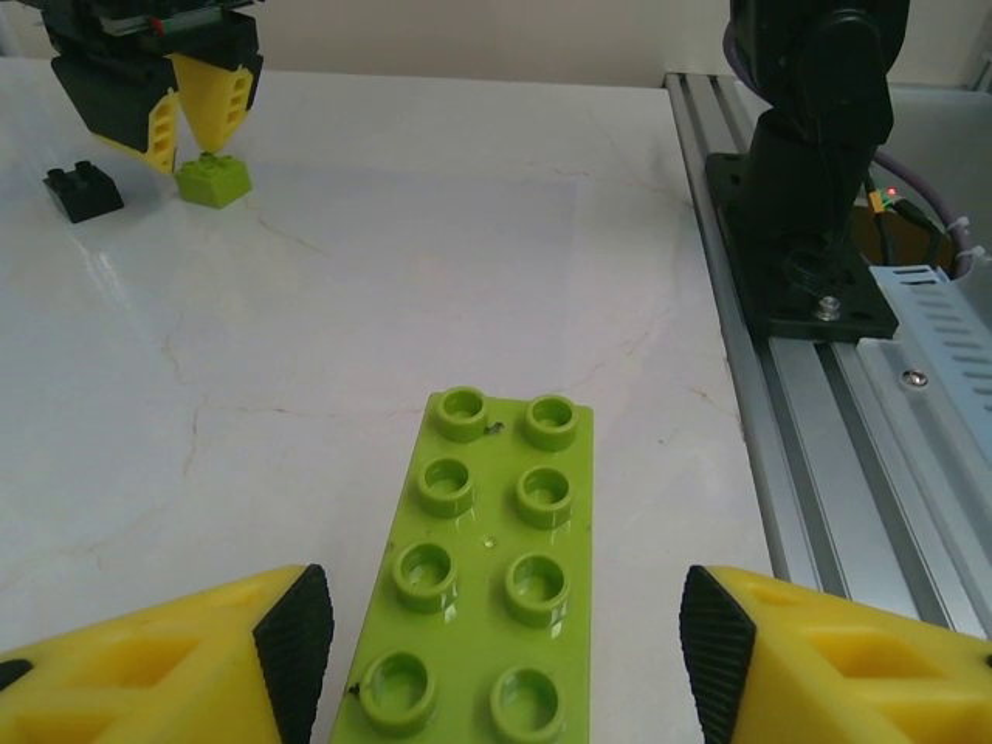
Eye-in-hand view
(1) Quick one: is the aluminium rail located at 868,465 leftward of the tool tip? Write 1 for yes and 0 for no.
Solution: 0
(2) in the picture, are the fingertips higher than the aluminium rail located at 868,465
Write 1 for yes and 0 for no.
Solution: 0
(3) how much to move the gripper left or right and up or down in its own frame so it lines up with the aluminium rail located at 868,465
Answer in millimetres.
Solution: Right: 145 millimeters; down: 66 millimeters
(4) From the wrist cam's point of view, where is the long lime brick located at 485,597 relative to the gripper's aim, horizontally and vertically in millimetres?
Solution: Left: 3 millimeters; up: 5 millimeters
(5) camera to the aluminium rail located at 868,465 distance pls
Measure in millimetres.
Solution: About 240 millimeters
